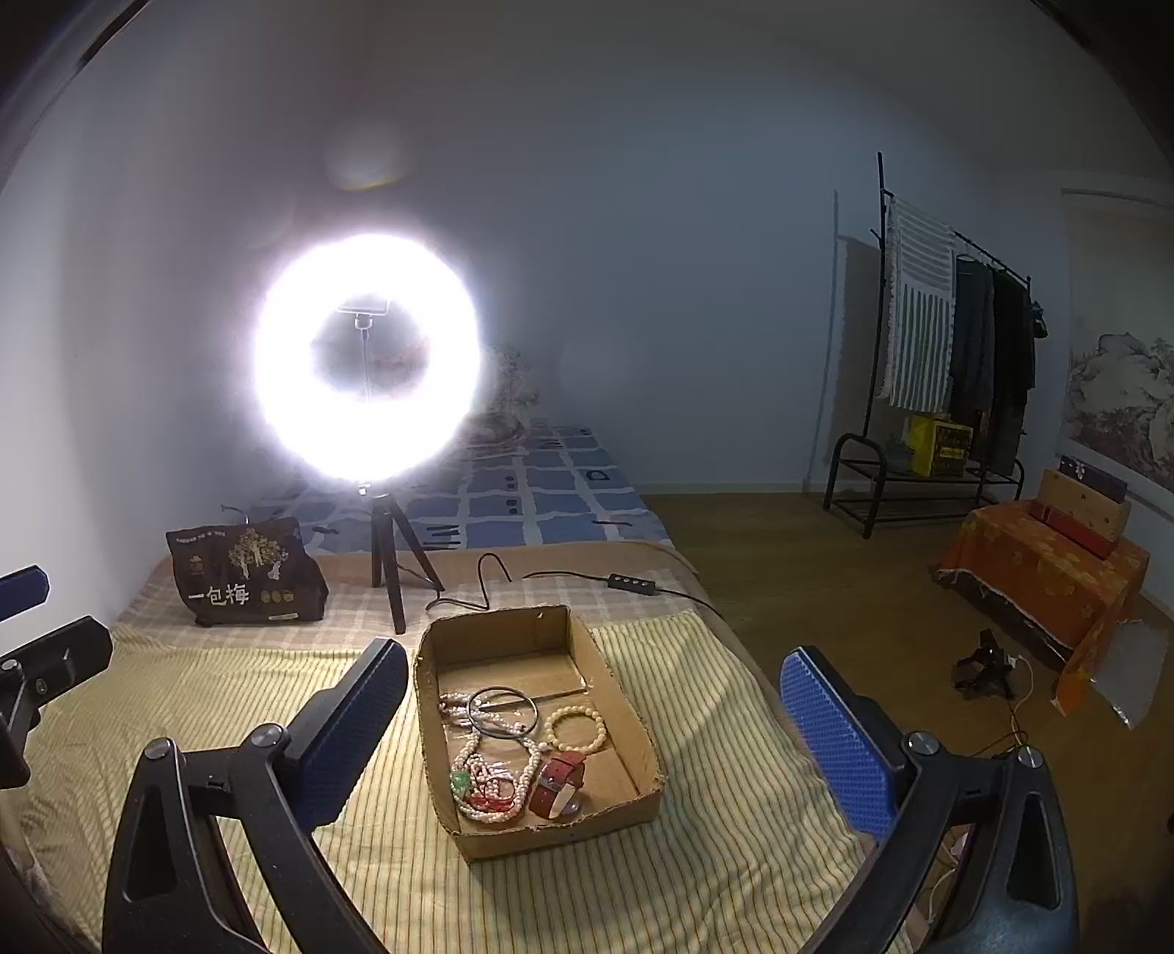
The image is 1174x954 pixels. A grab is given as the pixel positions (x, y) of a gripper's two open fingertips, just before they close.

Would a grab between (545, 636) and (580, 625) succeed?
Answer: No

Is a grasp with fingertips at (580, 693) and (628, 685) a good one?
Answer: Yes

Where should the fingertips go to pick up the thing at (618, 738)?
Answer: [[399, 724], [459, 722]]

